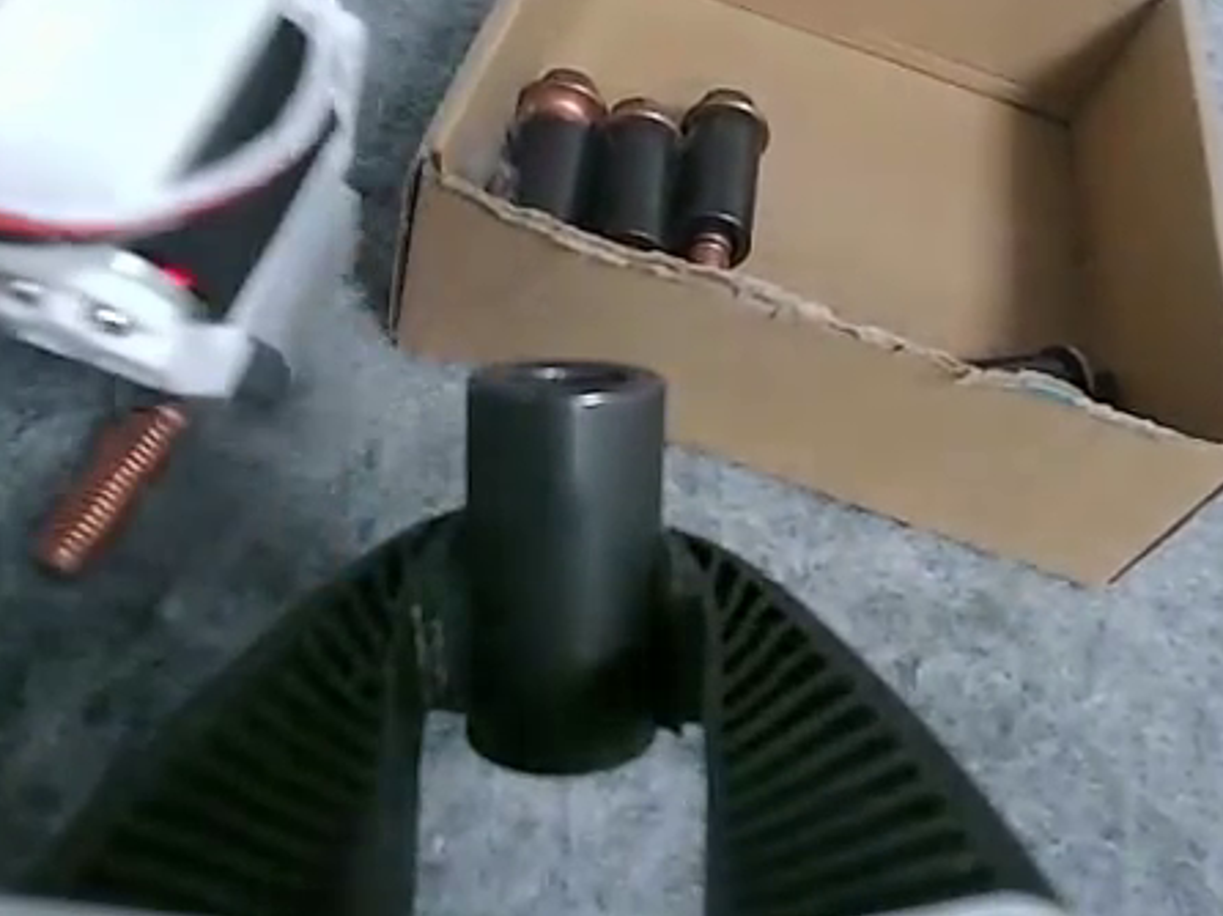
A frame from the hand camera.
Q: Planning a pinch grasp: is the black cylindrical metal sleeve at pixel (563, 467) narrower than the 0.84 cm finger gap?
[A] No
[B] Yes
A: [A] No
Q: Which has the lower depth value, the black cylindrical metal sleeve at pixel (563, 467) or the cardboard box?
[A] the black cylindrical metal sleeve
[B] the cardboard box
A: [A] the black cylindrical metal sleeve
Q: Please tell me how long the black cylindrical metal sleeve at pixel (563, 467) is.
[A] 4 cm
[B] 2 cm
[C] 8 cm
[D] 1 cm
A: [A] 4 cm
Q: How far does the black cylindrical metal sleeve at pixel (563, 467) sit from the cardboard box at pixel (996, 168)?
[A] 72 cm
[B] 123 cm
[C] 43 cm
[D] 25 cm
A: [D] 25 cm
